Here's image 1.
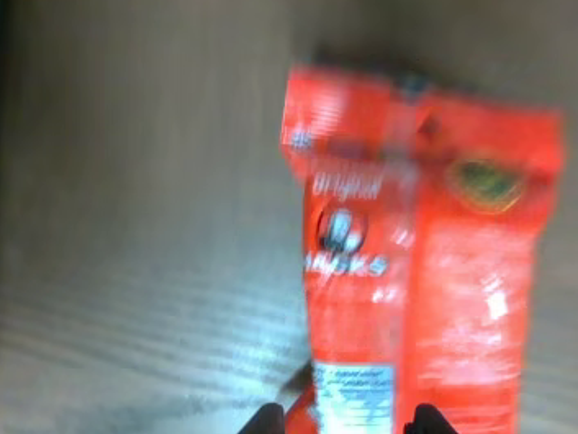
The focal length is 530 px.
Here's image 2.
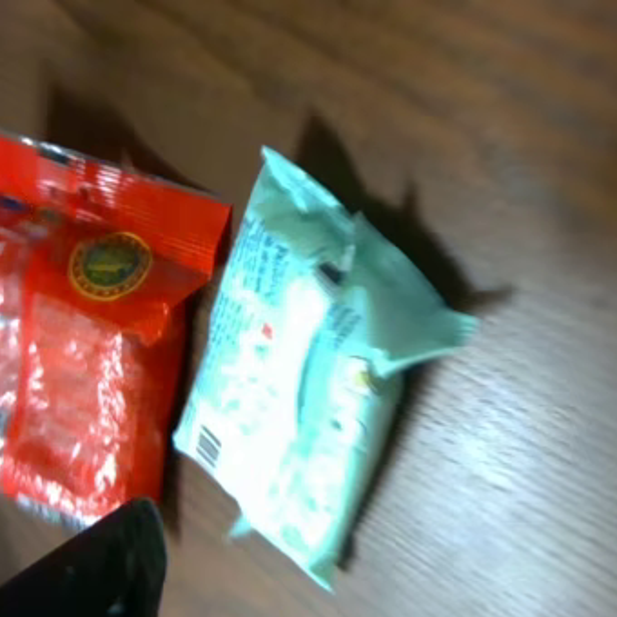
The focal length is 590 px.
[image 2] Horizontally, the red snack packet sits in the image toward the left.
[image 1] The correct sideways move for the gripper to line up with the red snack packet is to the right.
